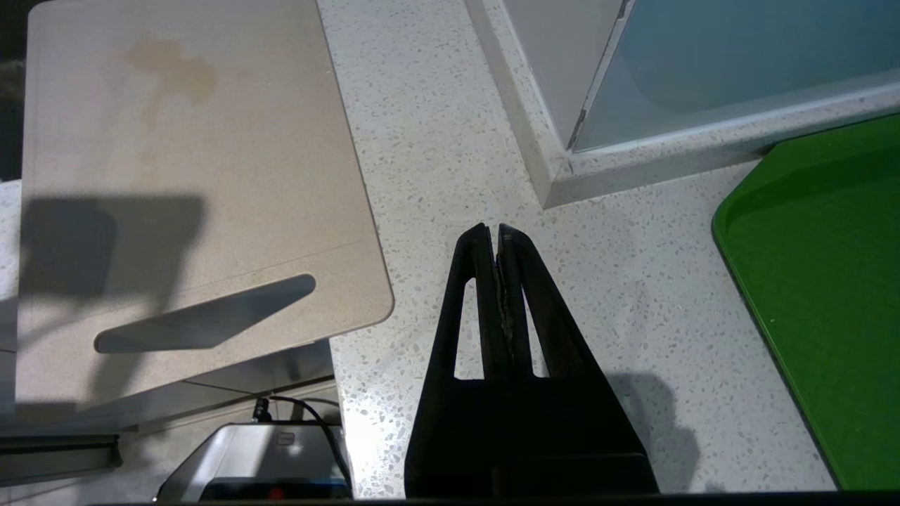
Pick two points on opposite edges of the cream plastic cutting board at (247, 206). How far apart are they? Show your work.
Actual size ≈ 27.0 cm
Opposite edges: (22, 206), (369, 206)
Size in pixels = 369 − 22 = 347 px
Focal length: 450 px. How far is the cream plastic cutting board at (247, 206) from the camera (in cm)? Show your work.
Distance = focal length × actual size / size in pixels = 450 × 27.0 / 347 = 35.0 cm
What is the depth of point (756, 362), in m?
0.296
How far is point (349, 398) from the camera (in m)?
0.297
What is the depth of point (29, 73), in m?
0.386
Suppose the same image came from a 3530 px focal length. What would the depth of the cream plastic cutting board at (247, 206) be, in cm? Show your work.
Distance = focal length × actual size / size in pixels = 3530 × 27.0 / 347 = 274.7 cm
